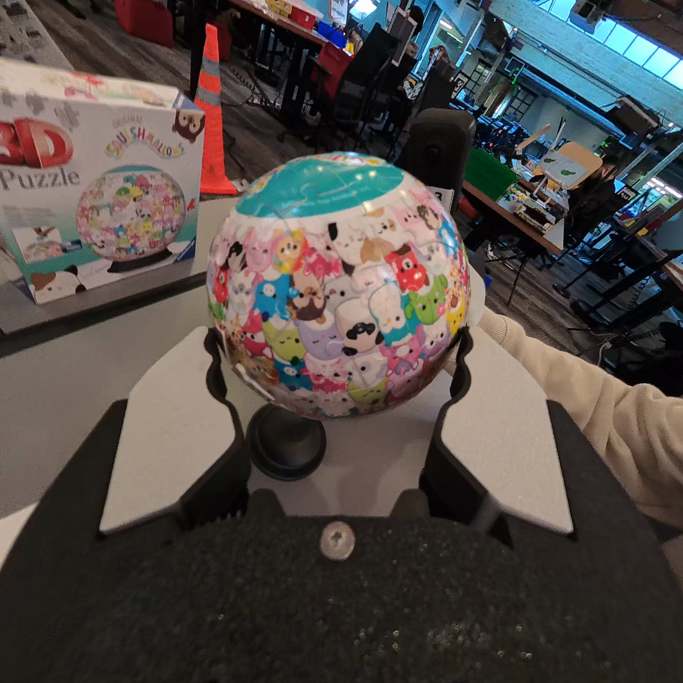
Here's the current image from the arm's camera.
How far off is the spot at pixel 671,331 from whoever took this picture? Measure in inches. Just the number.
98.4
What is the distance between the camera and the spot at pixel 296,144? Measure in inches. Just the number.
112.4
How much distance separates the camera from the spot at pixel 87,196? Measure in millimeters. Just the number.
271
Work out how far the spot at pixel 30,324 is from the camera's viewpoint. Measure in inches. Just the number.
11.3
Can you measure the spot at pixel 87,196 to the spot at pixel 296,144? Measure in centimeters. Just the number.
317.1
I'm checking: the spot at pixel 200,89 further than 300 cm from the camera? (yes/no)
no
